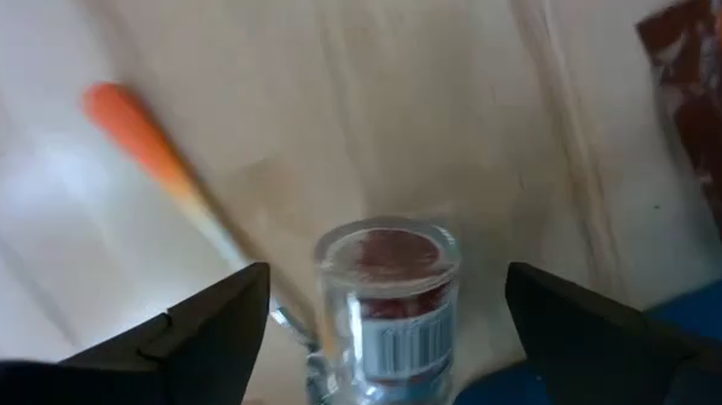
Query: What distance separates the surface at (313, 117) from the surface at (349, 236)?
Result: approx 38 mm
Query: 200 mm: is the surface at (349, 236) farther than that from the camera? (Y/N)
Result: N
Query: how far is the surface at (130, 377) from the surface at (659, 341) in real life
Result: Roughly 80 mm in a straight line.
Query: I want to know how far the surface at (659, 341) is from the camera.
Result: It's roughly 63 mm from the lens.
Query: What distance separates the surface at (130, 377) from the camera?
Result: Somewhere near 50 mm.
